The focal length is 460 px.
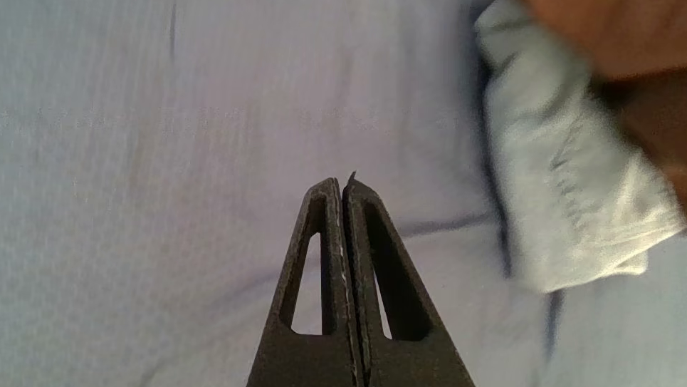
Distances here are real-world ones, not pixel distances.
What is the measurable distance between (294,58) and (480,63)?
0.179 meters

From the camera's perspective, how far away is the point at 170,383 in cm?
30.4

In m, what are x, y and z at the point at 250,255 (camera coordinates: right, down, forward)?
(-0.064, 0.042, 0.311)

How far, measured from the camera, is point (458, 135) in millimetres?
412

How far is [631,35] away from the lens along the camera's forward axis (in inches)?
13.40

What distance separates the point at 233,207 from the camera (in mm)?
307

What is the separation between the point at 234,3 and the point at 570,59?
26.7 centimetres

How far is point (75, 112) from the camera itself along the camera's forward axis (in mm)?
262

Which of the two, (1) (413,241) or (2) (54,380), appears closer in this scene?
(2) (54,380)

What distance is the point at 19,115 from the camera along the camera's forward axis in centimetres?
24.5

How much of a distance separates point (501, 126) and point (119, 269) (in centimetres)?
32.2

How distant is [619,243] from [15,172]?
465 millimetres

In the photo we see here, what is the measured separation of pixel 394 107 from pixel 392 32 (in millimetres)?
60

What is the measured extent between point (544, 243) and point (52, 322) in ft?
1.253

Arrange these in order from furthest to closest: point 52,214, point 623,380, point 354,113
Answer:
point 623,380 → point 354,113 → point 52,214

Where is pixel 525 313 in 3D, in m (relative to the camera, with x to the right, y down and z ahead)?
(0.175, 0.117, 0.466)

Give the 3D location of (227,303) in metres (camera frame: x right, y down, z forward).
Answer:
(-0.080, 0.075, 0.309)

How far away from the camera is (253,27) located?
327mm

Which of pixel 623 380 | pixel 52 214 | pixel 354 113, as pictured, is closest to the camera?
pixel 52 214

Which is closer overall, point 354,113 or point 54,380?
point 54,380

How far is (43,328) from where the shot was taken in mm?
255

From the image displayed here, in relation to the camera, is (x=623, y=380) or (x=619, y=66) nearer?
(x=619, y=66)

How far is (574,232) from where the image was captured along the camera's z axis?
16.43 inches
